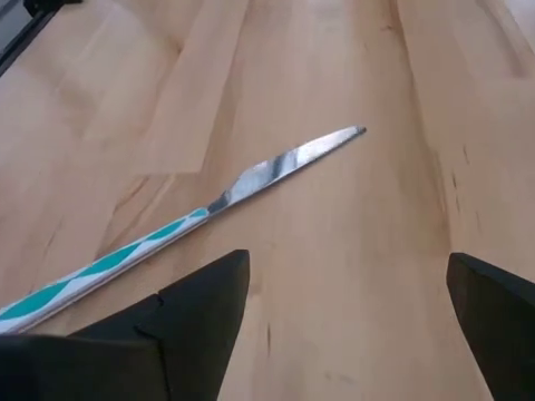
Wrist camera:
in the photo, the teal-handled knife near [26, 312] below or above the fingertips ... below
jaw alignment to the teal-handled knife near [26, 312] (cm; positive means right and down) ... (-15, 5)
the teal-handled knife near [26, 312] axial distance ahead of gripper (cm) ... 4
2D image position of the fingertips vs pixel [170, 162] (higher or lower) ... lower
